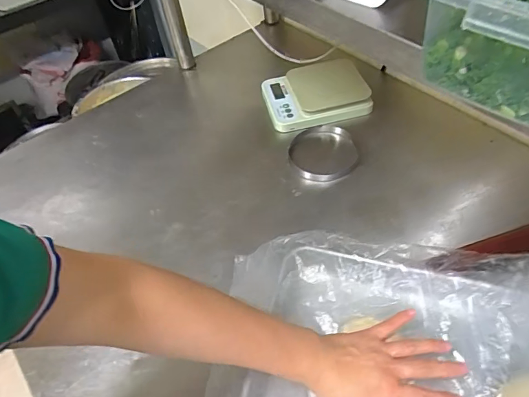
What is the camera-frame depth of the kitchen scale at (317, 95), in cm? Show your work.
Opposite edges: (266, 106), (367, 83)
True size across the view ~ 20.6 cm
Apparent size = sqrt((367 - 266)**2 + (106 - 83)**2) = 104 px
Focal length ~ 410 px
Distance = focal length * true size / apparent size = 410 * 20.6 / 104 = 81.2 cm
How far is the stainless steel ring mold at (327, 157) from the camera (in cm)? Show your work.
Opposite edges: (287, 153), (359, 153)
True size across the view ~ 12.6 cm
Apparent size = 359 - 287 = 72 px
Distance = focal length * true size / apparent size = 410 * 12.6 / 72 = 71.8 cm
